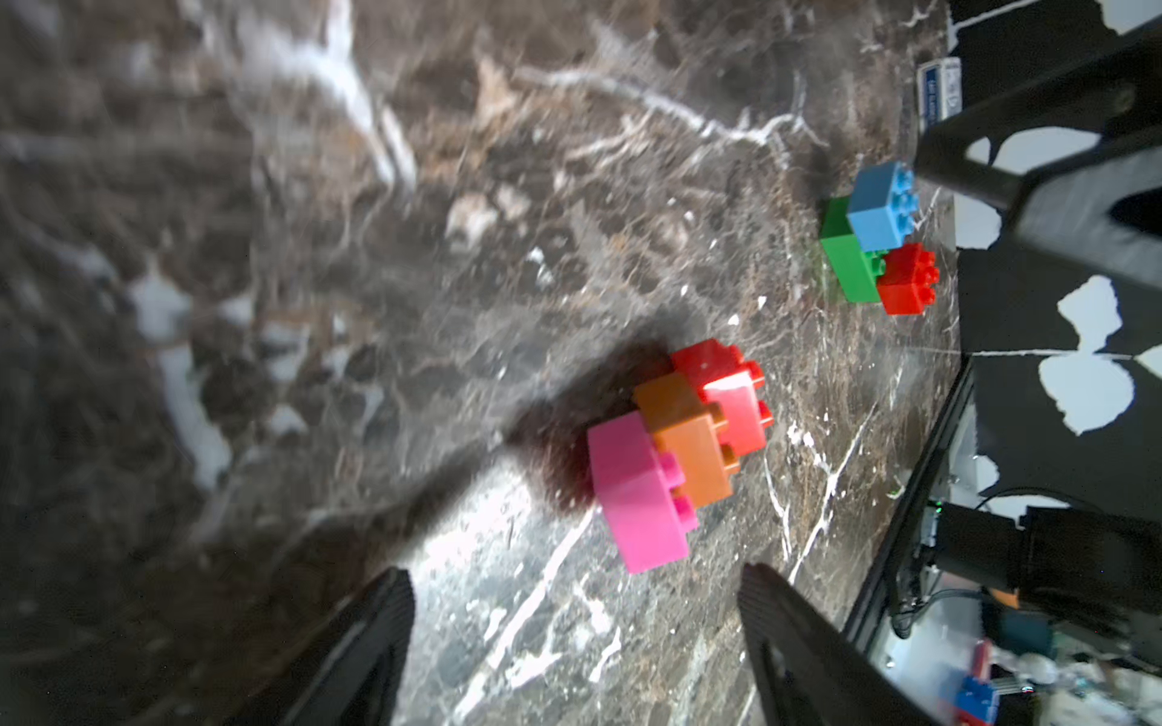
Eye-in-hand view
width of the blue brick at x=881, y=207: 39 mm
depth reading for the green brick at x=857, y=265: 259 mm
